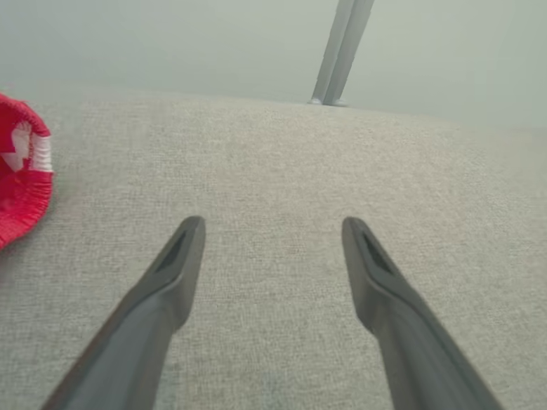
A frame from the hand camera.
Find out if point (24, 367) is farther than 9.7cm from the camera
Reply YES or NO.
YES
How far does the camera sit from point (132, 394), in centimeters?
6.3
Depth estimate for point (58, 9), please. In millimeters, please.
531
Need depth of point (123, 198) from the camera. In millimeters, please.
215
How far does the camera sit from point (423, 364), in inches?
2.5
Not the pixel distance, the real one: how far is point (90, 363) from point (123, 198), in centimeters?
16.8
